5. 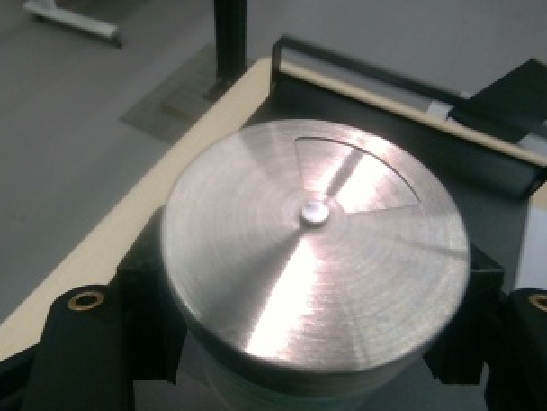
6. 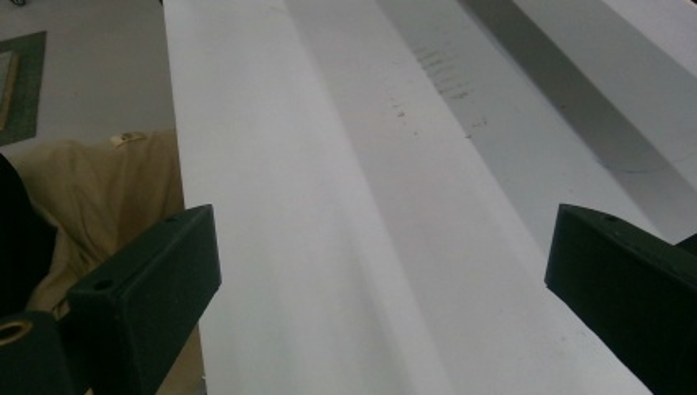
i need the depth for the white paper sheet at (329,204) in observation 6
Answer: I'd say 0.32 meters.
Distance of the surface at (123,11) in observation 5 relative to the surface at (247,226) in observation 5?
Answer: I'd say 2.33 meters.
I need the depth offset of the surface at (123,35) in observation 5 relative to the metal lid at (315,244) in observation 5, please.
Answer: Around 1.81 meters deeper.
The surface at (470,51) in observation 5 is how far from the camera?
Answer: 1.95 meters or so.
